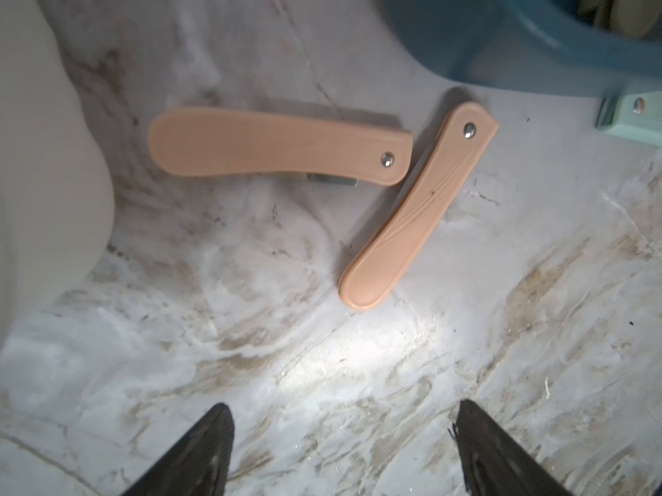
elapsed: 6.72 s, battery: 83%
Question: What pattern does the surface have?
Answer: Brown and grey marble-like veining

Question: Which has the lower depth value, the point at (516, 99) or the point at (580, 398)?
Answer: point at (516, 99)

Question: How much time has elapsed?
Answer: 6.72 s

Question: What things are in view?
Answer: I can see two peach folding tools, part of a blue container, part of a white object, a pale green item at the edge and two dark gripper fingers on a marbled surface.

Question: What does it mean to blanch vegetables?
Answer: Boil briefly, then cool in ice water

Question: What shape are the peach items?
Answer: They are long and narrow with rounded ends.

